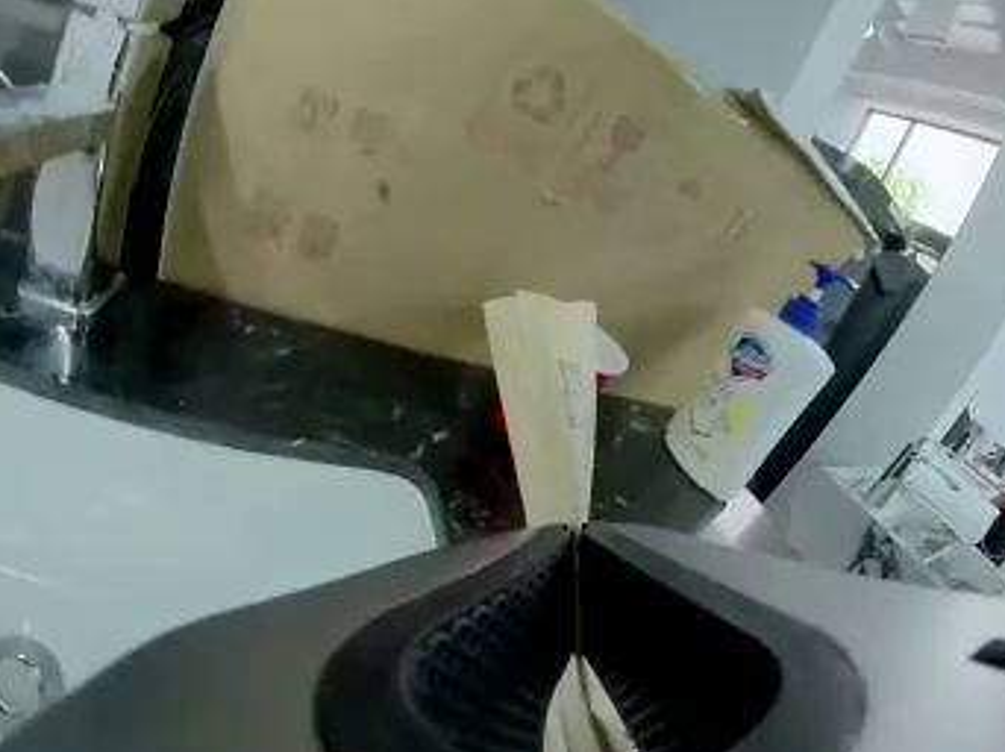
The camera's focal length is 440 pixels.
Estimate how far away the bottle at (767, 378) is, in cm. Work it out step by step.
Actual size ~ 7.0 cm
Endpoints: (730, 350), (803, 405)
Apparent size = sqrt((803 - 730)**2 + (405 - 350)**2) = 91 px
Depth = focal length * actual size / apparent size = 440 * 7.0 / 91 = 33.8 cm
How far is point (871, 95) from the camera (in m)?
3.554
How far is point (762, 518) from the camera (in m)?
0.338
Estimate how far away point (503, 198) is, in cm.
27.1
